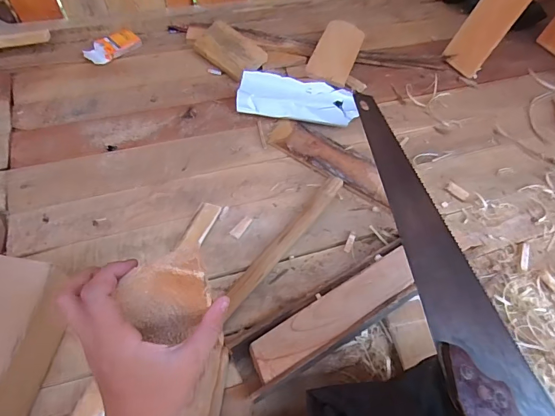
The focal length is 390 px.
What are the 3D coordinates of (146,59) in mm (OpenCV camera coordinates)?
(-301, -341, 890)

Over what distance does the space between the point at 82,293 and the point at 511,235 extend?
2.337ft

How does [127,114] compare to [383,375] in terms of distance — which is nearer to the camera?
[383,375]

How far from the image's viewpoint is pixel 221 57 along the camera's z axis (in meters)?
0.884

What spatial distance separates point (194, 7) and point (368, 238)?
28.20 inches

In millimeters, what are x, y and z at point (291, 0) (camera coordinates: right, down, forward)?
(36, -536, 1001)

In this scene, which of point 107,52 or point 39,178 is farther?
point 107,52

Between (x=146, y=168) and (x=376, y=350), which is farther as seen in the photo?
(x=146, y=168)

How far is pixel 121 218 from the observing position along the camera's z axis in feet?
2.216

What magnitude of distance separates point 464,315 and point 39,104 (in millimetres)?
860

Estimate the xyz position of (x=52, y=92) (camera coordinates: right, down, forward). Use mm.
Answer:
(-475, -244, 819)

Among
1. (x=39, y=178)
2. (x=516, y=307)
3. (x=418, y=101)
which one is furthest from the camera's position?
(x=418, y=101)

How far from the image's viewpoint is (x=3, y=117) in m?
0.771

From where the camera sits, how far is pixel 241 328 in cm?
60.0

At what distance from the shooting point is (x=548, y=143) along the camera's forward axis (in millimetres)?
846

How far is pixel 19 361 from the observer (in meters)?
0.466

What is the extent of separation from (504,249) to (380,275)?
0.265 meters

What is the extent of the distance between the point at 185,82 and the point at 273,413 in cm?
69.0

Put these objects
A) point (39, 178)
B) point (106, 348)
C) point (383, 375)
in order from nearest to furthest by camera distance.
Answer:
point (106, 348) < point (383, 375) < point (39, 178)

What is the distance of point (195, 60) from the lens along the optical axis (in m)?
0.903

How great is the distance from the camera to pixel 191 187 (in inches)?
28.29

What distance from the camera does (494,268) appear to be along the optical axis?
0.673m

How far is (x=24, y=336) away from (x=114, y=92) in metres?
0.544
